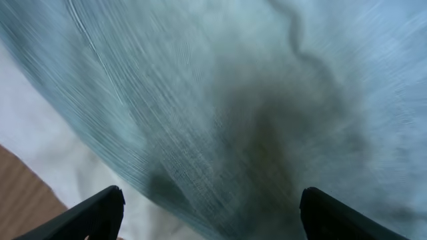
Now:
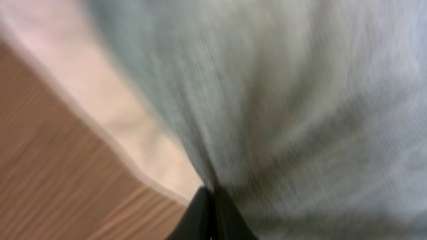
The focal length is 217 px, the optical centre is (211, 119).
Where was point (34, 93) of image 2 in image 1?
out of view
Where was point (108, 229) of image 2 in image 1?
out of view
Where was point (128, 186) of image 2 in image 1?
hidden
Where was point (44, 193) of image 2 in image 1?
out of view
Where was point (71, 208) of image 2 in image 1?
out of view
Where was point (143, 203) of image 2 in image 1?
out of view
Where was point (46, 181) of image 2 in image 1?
out of view
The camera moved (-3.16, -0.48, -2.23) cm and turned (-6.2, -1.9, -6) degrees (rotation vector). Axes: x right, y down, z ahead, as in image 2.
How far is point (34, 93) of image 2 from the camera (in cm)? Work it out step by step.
Same point in image 1: out of view, so can't triangulate
Depth: about 22.6 cm
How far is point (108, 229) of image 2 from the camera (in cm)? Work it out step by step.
Same point in image 1: out of view, so can't triangulate
Depth: about 23.3 cm
